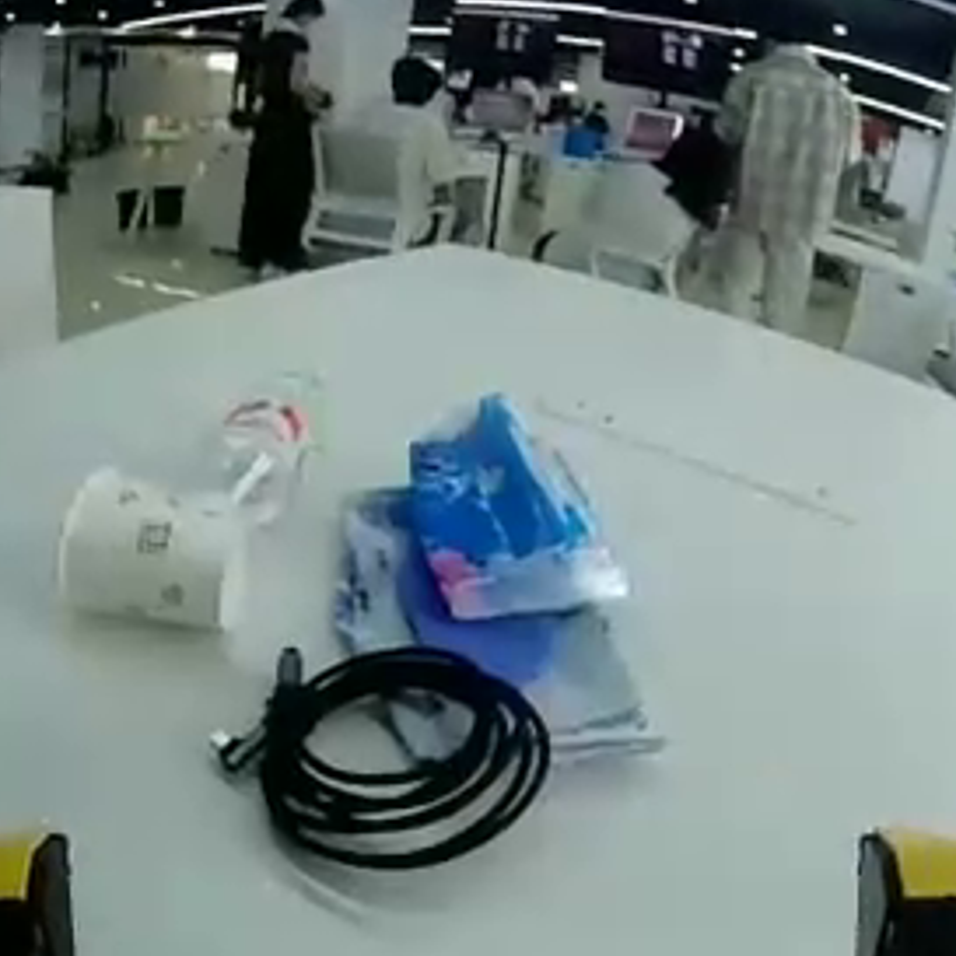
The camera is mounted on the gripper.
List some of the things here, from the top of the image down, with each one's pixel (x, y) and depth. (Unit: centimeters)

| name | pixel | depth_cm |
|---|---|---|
| white office chair | [358, 204] | 288.6 |
| white office chair | [628, 215] | 243.0 |
| clear plastic bottle | [267, 439] | 42.1 |
| blue plastic packet | [502, 527] | 37.7 |
| white paper cup | [127, 548] | 31.4 |
| coiled black cable | [428, 814] | 24.7 |

